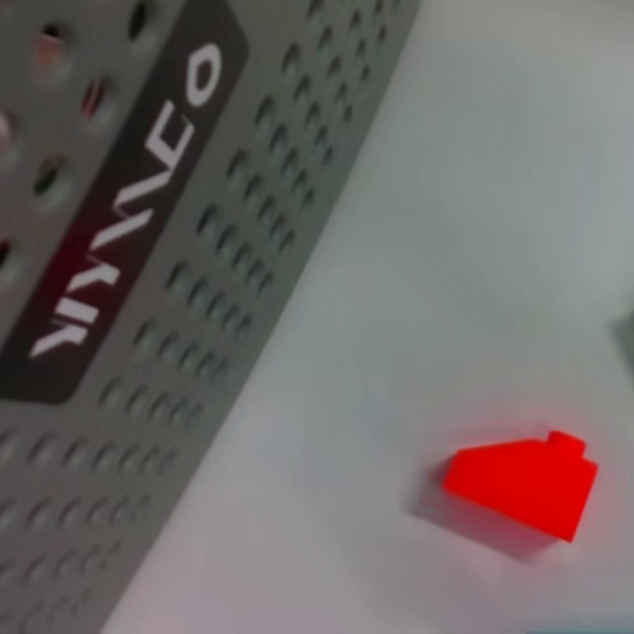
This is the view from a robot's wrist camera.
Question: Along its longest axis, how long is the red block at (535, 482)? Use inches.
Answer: about 1.1 inches

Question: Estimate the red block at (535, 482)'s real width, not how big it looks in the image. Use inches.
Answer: about 0.7 inches

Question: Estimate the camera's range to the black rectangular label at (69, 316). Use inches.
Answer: about 4.1 inches

